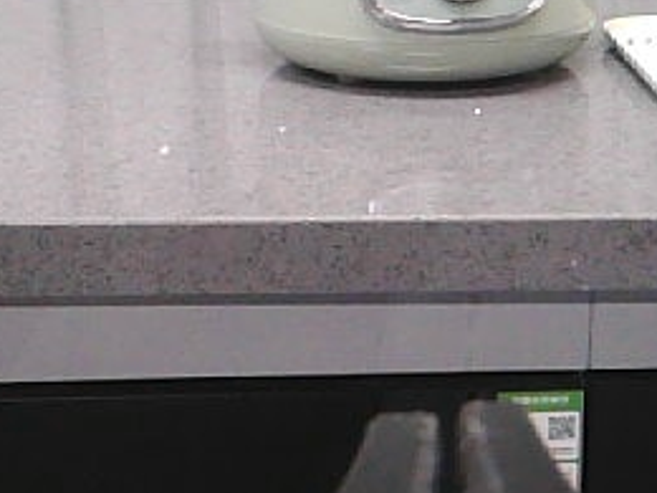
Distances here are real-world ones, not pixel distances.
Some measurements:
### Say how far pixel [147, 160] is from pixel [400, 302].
17.2 cm.

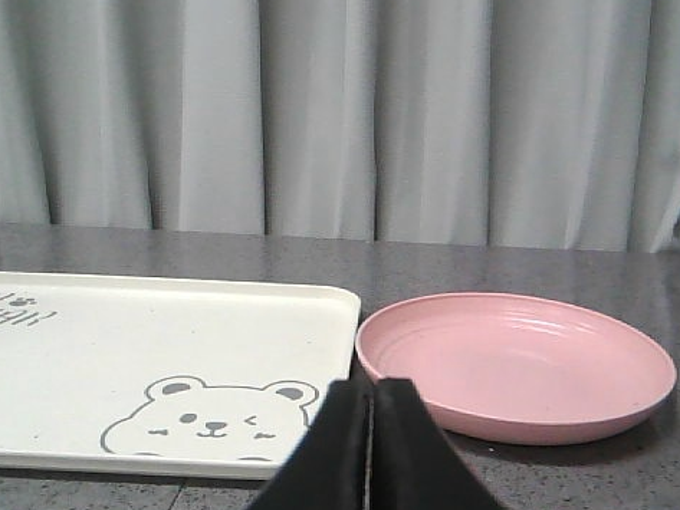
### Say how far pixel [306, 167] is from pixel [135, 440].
48.0 cm.

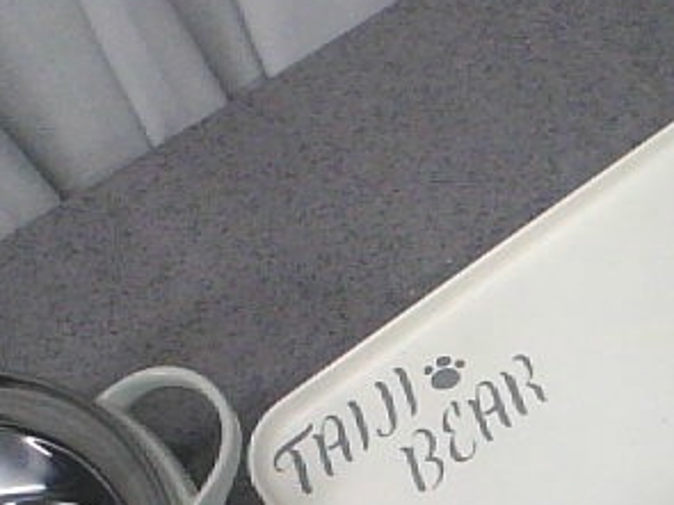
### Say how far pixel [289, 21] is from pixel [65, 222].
18.7 cm.

